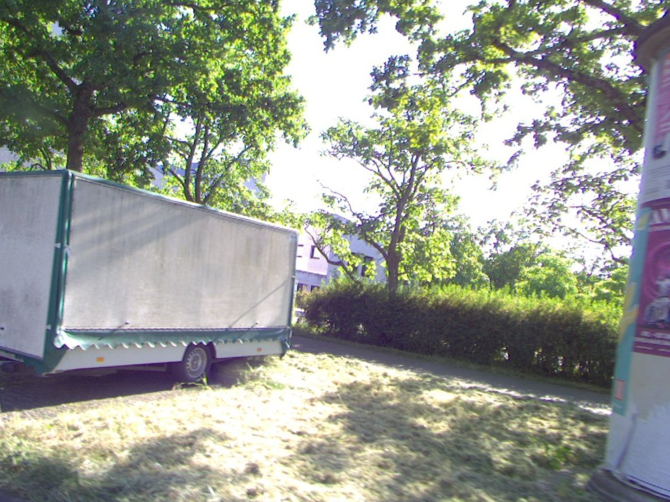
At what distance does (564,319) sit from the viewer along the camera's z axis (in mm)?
15110

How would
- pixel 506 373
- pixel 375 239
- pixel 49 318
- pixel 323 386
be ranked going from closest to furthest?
1. pixel 49 318
2. pixel 323 386
3. pixel 506 373
4. pixel 375 239

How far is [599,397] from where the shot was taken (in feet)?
41.7

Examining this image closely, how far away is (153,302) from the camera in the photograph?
21.2ft

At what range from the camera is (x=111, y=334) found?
5884 mm

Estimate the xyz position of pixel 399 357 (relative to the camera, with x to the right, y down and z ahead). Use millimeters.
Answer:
(1716, 2750, 15337)

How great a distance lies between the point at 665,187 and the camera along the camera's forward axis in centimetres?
486

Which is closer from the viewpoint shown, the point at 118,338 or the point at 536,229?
the point at 118,338

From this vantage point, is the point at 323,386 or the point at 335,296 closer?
the point at 323,386

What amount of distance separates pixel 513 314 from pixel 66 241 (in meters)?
12.5

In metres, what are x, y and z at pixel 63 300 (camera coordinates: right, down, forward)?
(-2.66, 0.46, 5.35)

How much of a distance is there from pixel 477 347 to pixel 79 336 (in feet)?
40.2

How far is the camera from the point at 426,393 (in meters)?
9.02

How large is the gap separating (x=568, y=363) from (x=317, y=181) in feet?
30.2

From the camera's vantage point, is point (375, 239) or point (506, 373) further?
point (375, 239)

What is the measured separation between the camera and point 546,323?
1510 cm

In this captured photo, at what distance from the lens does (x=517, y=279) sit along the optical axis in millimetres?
64904

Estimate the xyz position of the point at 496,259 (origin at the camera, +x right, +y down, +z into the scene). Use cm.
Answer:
(1888, 108, 6962)

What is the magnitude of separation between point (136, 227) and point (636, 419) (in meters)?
5.08

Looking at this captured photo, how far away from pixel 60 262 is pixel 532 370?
43.0ft

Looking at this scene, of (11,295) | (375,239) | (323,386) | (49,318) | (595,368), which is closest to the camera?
(49,318)

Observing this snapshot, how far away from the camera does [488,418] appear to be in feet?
25.3

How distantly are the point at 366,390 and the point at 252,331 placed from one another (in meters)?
1.91
